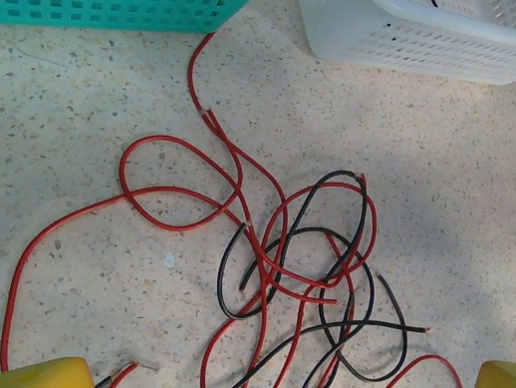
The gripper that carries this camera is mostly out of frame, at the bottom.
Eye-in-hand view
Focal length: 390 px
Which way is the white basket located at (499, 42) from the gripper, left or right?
Right.
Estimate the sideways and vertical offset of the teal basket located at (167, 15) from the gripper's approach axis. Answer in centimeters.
Left 7.7 centimeters, up 8.9 centimeters.
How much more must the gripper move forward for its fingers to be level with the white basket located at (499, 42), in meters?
0.264 meters.
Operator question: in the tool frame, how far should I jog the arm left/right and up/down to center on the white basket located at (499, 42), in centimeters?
Right 16.4 centimeters, up 7.3 centimeters.
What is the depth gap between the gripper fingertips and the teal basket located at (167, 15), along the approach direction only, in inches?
8.7 inches.
